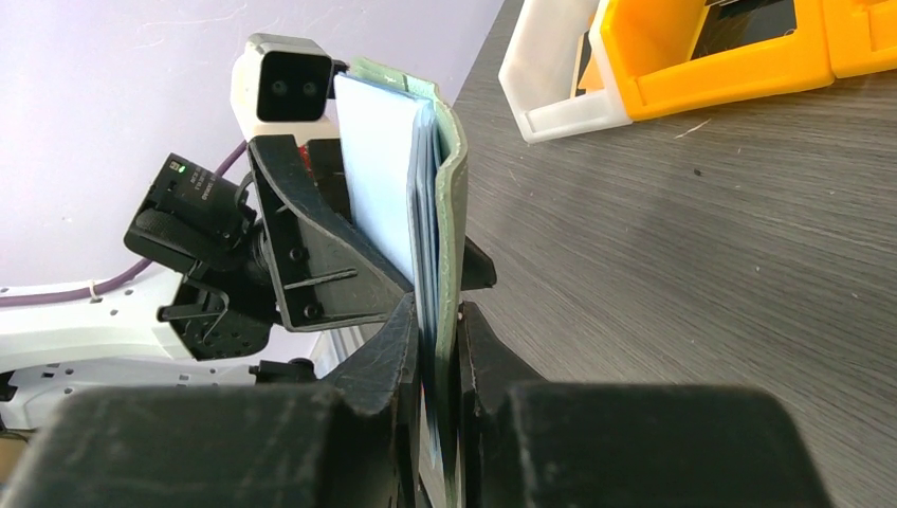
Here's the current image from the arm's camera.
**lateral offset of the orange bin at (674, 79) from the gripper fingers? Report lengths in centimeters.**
right by 14.1

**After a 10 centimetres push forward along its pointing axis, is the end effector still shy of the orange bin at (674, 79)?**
yes

